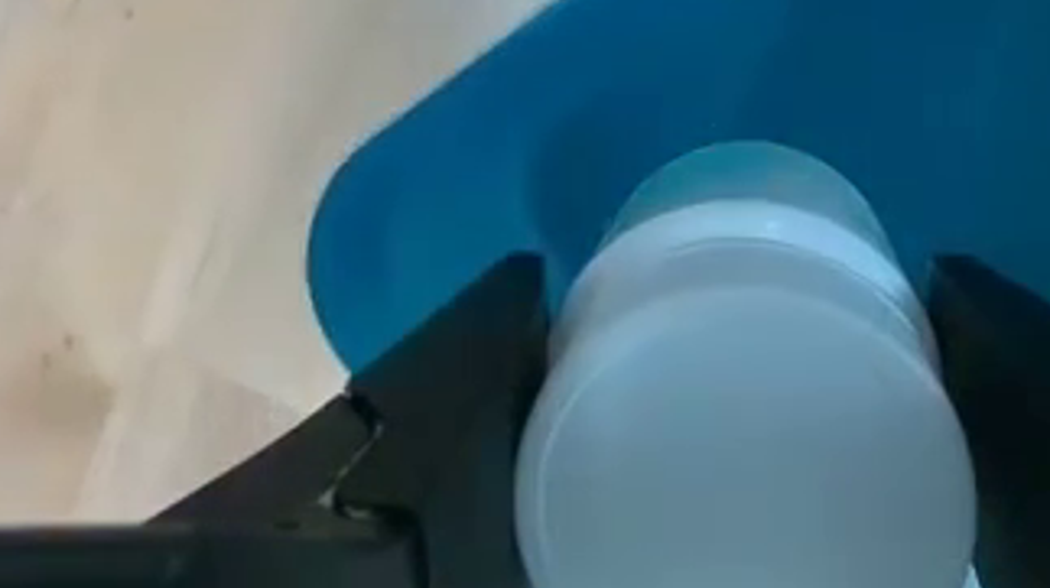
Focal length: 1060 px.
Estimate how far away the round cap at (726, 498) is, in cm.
7.9
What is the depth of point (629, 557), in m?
0.079
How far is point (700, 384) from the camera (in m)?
0.078
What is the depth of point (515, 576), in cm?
8.4
